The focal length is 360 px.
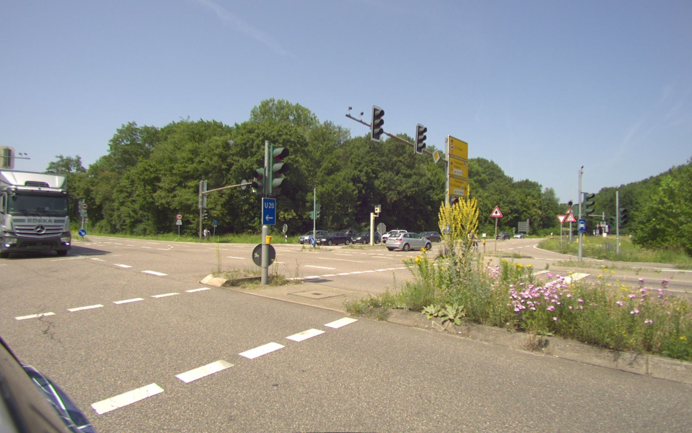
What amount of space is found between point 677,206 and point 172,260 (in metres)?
35.0

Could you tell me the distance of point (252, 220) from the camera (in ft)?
163

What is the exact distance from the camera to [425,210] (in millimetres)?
69488

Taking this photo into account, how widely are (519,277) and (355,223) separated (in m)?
55.4

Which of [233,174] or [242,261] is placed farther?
[233,174]

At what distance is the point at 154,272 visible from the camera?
35.6ft

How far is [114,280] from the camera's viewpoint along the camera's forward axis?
30.9ft

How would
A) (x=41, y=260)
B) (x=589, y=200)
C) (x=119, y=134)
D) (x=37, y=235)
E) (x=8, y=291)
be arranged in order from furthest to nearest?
(x=119, y=134), (x=589, y=200), (x=37, y=235), (x=41, y=260), (x=8, y=291)

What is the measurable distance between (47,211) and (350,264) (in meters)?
13.8

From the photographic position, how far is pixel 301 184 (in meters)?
49.8

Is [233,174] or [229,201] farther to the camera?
[229,201]

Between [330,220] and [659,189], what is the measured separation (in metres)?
39.9

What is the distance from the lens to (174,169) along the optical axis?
49.6m

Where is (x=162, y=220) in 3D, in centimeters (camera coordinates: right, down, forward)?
(-2871, 82, 5802)

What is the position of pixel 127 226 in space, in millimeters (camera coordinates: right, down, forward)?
(-37703, 1844, 63484)

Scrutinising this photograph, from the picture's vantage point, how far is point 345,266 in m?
14.4

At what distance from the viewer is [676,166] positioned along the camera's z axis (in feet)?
98.8

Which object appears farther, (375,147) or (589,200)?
(375,147)

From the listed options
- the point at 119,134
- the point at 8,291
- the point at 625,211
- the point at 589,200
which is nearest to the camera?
the point at 8,291

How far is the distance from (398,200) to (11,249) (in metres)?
55.7

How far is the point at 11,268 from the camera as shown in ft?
39.4

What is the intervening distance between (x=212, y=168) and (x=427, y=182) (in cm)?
3556

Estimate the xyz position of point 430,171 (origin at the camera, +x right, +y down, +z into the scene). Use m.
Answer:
(18.44, -8.68, 73.51)
